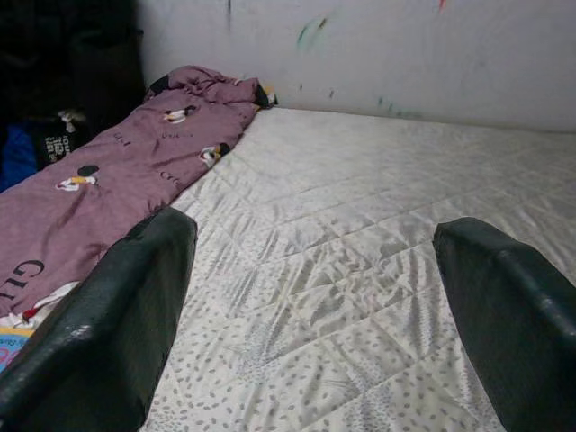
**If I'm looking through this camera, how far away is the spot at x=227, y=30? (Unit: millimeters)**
It's roughly 1355 millimeters from the lens.

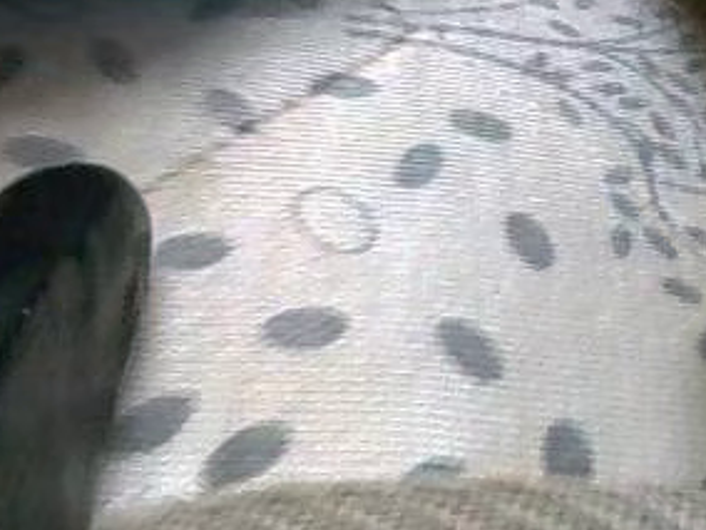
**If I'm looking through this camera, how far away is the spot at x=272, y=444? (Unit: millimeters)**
It's roughly 100 millimeters from the lens.

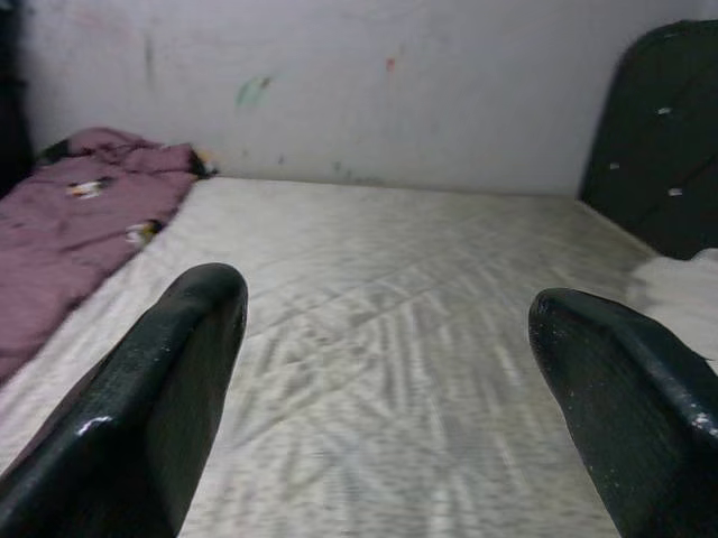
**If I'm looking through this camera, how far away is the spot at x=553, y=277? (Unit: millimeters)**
It's roughly 1043 millimeters from the lens.

